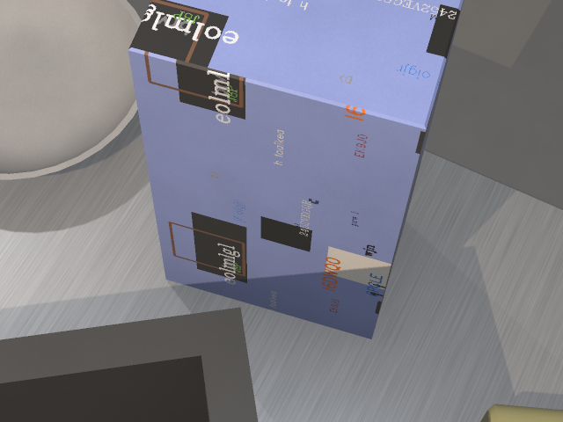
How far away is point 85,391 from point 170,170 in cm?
11.8

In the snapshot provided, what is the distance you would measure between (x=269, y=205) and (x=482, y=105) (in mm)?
1066

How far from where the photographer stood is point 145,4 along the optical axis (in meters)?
1.468

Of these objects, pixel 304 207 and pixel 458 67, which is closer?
pixel 304 207

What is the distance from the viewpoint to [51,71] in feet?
1.674

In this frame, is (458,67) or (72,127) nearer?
(72,127)

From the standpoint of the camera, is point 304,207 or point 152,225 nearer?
point 304,207

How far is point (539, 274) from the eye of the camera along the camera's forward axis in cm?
47.0

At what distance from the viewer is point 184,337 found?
0.889 ft

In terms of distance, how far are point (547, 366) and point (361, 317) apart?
0.270ft

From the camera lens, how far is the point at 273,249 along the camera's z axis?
40.8 cm

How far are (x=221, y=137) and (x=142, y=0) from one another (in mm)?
1165

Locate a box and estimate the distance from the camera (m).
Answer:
(288, 144), 0.341 m

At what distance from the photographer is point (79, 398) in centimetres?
28.2

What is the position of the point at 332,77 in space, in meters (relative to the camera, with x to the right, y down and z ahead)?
(0.015, -0.039, 0.318)

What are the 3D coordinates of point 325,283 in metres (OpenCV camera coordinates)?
(0.017, 0.028, 0.420)

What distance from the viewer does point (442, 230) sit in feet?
1.573

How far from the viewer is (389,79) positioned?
319mm
